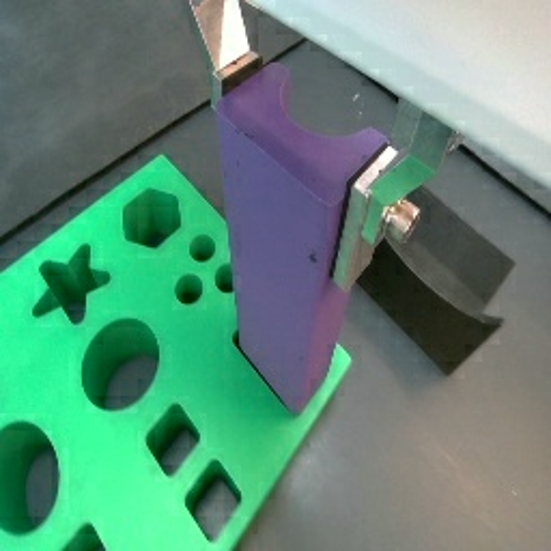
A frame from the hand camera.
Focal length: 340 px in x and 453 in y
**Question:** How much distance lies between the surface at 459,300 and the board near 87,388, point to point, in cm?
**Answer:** 33.6 centimeters

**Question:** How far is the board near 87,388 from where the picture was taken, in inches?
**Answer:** 9.3 inches

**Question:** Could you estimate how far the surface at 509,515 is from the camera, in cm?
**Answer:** 26.0 centimeters

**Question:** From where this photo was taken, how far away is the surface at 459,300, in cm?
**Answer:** 33.4 centimeters

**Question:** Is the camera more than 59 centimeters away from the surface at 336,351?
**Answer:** No

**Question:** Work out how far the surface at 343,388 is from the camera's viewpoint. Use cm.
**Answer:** 29.4 centimeters

